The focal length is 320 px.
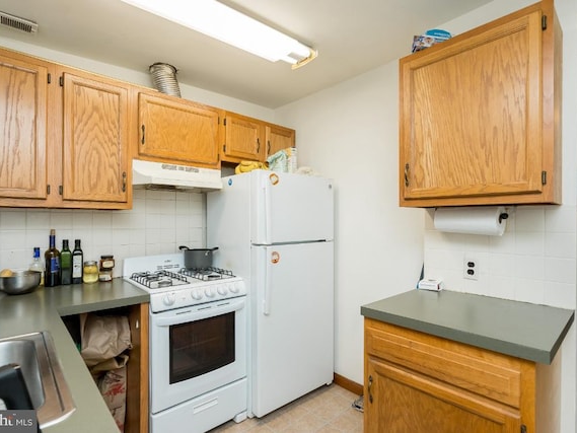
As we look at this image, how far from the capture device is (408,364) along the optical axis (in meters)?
1.37

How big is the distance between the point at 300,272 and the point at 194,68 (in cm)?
171

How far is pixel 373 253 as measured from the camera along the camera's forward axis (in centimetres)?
246

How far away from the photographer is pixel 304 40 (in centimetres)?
206

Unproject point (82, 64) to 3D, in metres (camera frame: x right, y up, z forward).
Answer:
(-1.43, 1.06, 2.26)

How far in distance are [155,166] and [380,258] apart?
1728 millimetres

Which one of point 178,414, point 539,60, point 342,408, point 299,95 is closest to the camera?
point 539,60

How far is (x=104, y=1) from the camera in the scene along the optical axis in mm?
1670

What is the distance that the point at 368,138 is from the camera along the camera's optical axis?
2.50 metres

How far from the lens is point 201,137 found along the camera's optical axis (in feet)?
8.06

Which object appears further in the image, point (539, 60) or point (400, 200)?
point (400, 200)

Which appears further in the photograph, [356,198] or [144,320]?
[356,198]

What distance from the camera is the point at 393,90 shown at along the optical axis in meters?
2.34

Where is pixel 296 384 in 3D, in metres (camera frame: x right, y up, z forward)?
(0.06, -1.23, 2.37)

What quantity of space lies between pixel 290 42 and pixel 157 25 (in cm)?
78

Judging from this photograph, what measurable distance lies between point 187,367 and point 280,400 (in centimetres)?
73

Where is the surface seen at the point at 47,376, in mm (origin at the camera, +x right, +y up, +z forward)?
(-622, -413, 840)

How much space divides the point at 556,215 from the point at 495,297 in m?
0.49

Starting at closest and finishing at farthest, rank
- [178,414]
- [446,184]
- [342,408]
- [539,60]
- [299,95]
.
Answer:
[539,60] < [446,184] < [178,414] < [342,408] < [299,95]

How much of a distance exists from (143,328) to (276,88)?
6.94 ft

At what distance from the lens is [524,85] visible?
136cm

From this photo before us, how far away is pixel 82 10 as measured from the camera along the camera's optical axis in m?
1.74

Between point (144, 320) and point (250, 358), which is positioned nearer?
point (144, 320)
